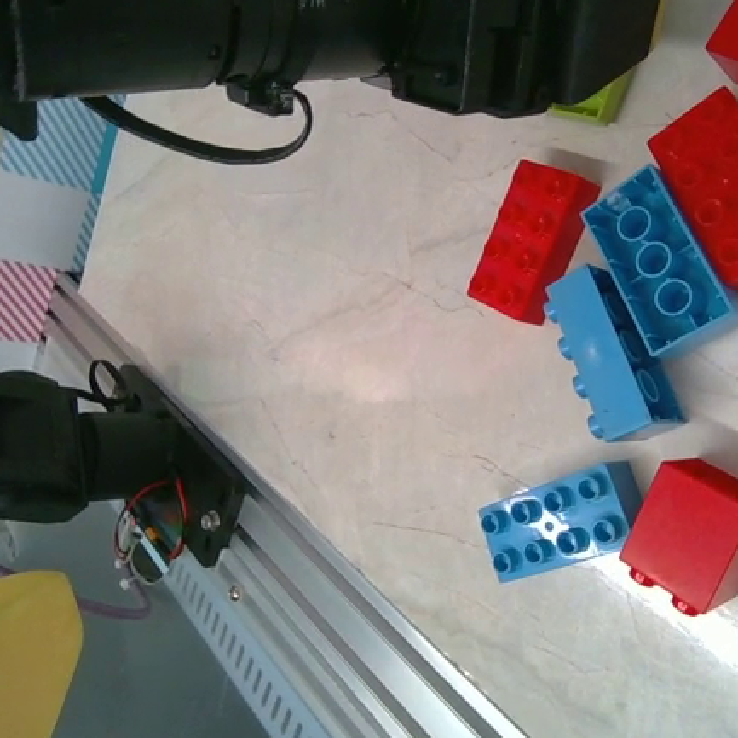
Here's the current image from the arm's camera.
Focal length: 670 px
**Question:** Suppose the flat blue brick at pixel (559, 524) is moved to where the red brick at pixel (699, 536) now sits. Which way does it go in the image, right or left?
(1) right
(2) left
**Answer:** 1

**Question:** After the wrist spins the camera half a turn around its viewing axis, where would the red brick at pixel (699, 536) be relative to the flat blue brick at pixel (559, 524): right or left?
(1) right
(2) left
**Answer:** 2

